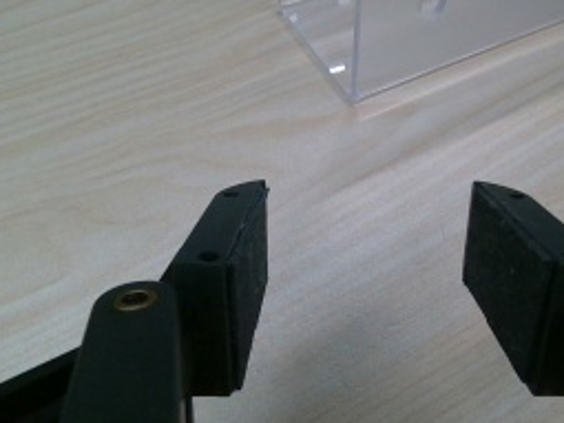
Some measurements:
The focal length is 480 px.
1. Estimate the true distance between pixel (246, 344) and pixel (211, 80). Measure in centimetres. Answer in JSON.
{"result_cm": 12.8}
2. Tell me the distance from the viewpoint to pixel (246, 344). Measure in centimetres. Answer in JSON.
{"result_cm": 8.6}
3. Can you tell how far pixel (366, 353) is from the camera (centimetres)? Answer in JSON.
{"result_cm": 12.8}
